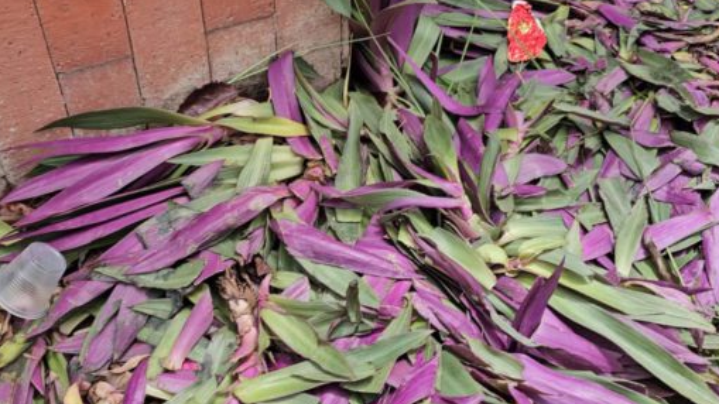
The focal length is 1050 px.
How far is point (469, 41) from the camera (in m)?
1.02
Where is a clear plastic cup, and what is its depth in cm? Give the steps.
Pixel: (28, 281)
Endpoints: (4, 308), (55, 250)
Span in pixels = √((55 − 4)² + (308 − 250)²) = 77 px
Physical span ≈ 5.8 cm
Depth = focal length × physical span / span in pixels = 1050 × 5.8 / 77 = 79.1 cm
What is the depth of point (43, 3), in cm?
80.0
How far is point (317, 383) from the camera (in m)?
0.75
